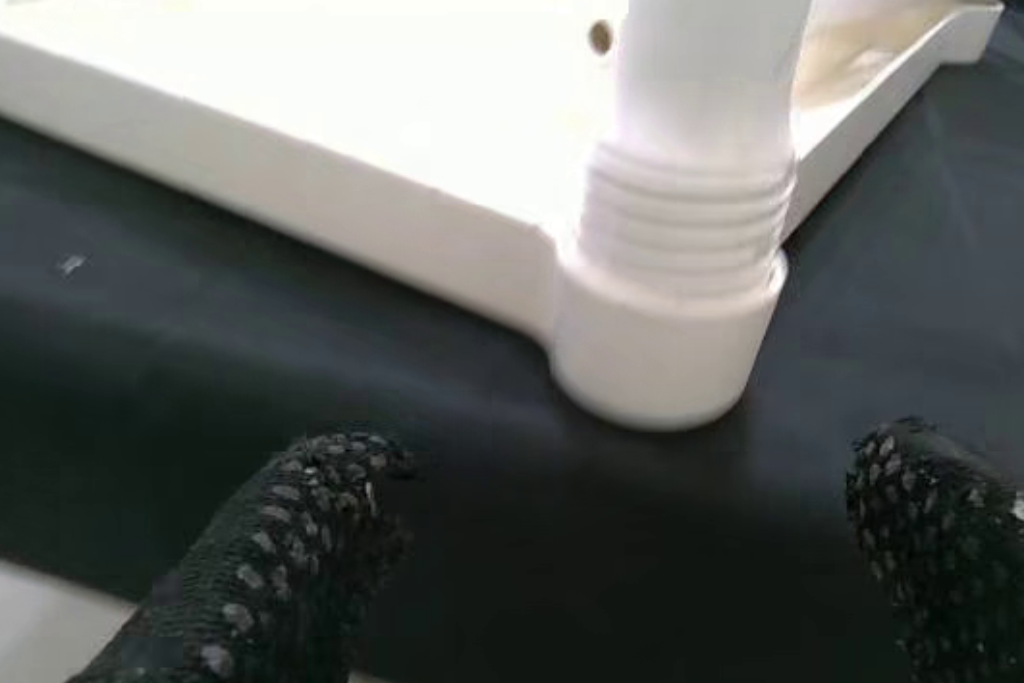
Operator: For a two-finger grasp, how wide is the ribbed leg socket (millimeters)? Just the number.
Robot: 52
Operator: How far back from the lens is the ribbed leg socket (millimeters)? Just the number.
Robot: 174
